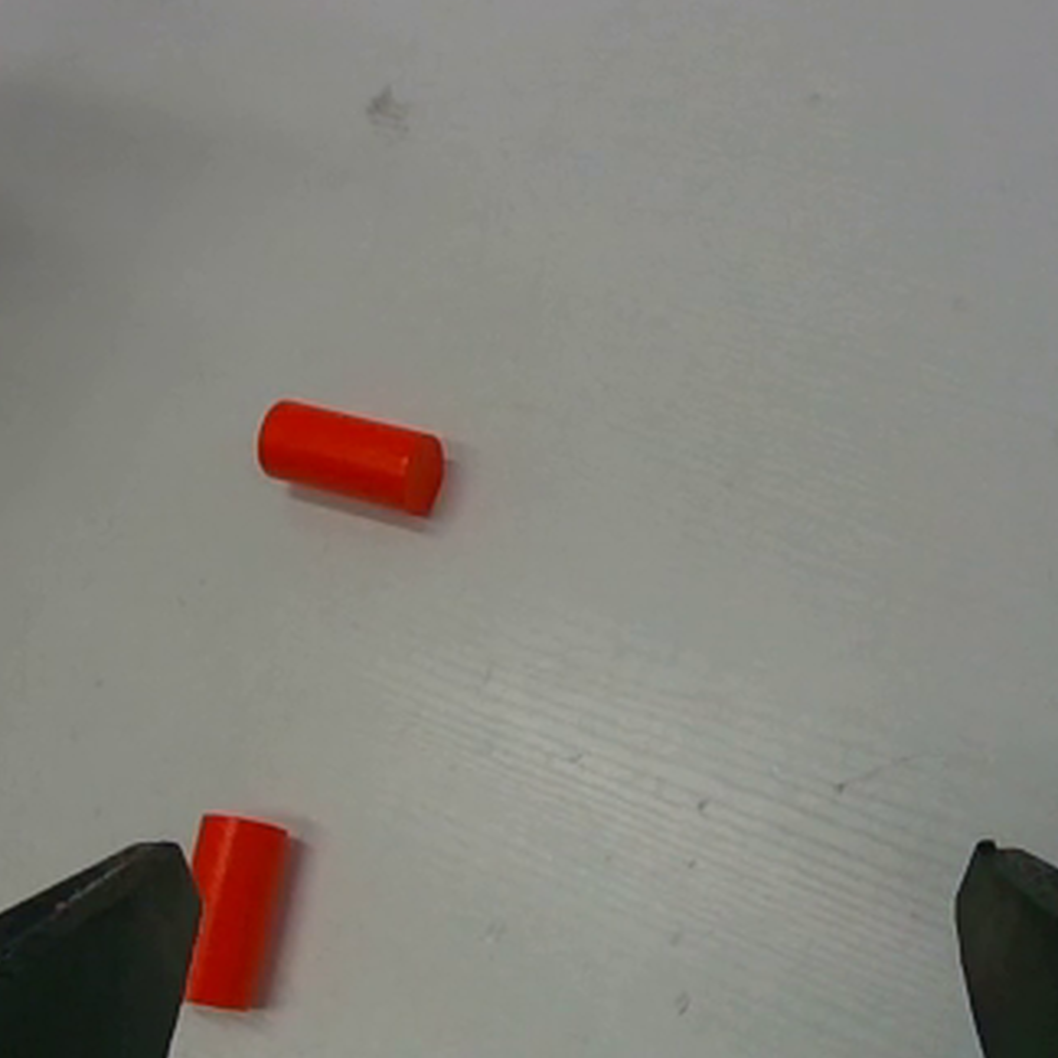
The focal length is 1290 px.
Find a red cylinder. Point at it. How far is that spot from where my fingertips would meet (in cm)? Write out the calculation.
Where the fingertips would meet: at (567, 874), depth ~ 14.9 cm
Red cylinder: at (328, 452), depth ~ 36.6 cm
Ahead = object depth - fingertip depth = 36.6 - 14.9 = 21.7 cm
Right of the fingertips ~ -6.8 cm
Down from the fingertips ~ -8.9 cm
Straight-line distance = sqrt(ahead**2 + right**2 + down**2) = sqrt(21.7**2 + (-6.8)**2 + (-8.9)**2) = 24.4 cm
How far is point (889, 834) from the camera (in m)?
0.321
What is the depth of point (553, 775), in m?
0.346
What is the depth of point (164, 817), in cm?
37.1
